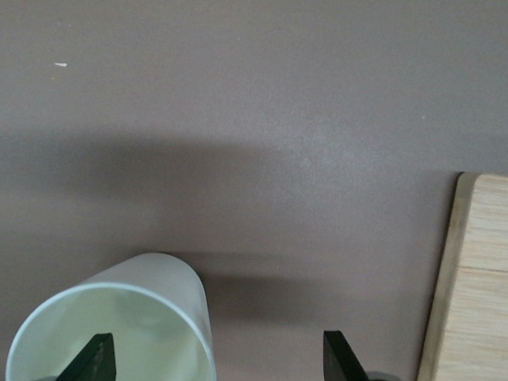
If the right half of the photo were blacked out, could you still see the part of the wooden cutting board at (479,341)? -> no
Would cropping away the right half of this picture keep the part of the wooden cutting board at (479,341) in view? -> no
